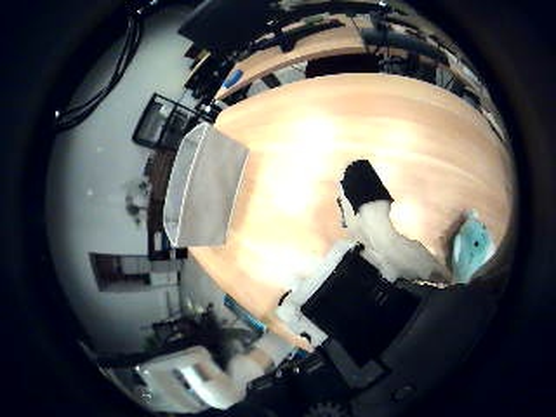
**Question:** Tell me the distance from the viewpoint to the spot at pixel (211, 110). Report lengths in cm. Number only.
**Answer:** 185.8

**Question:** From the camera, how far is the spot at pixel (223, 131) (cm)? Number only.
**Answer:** 53.1

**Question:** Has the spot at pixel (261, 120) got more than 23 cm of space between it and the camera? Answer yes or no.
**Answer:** Yes

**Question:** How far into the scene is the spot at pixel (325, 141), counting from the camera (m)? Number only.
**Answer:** 0.265

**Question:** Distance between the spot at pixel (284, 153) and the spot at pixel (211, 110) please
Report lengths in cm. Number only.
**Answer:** 249.1

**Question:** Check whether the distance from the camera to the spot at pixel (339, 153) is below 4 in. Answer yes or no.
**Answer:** No

